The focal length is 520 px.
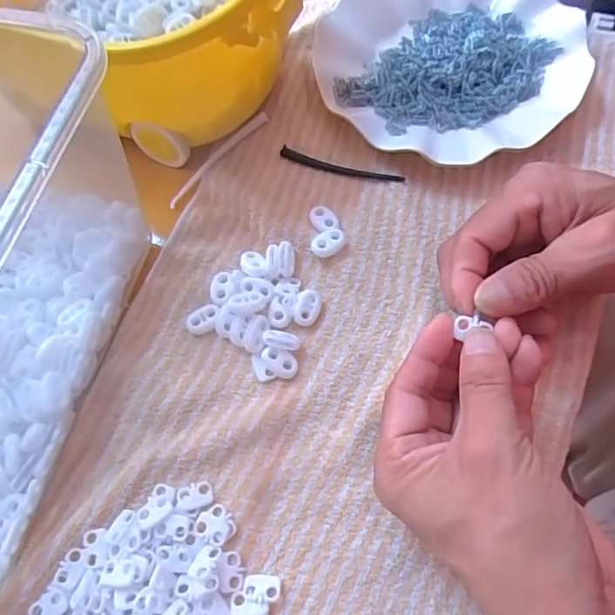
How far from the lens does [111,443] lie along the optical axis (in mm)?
292

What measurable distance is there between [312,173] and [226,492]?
20.9 centimetres

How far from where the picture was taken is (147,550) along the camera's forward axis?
26.3 centimetres

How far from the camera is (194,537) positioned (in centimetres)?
26.6

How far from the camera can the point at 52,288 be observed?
30.6 cm

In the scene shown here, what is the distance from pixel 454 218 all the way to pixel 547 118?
0.09 m

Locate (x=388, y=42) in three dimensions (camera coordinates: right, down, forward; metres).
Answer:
(0.061, -0.197, 0.386)

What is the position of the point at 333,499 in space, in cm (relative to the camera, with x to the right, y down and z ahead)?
(1.3, 10.1, 27.2)

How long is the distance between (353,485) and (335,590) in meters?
0.05

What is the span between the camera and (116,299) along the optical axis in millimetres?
302

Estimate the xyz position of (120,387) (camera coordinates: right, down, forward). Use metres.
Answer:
(-0.106, 0.045, 0.295)

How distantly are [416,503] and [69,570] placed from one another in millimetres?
181

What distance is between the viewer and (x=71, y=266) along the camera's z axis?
0.32m

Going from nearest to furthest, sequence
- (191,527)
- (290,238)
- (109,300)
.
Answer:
(191,527), (109,300), (290,238)

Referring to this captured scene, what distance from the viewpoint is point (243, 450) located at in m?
0.28

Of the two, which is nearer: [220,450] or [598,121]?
[220,450]

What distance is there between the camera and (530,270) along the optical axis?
0.812 feet

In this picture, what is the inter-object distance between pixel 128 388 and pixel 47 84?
0.22 metres

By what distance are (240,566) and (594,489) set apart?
0.915ft

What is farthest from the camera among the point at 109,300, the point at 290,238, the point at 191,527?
the point at 290,238

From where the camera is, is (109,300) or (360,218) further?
(360,218)

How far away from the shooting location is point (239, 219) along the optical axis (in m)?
0.34

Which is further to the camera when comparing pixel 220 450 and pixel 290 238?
pixel 290 238
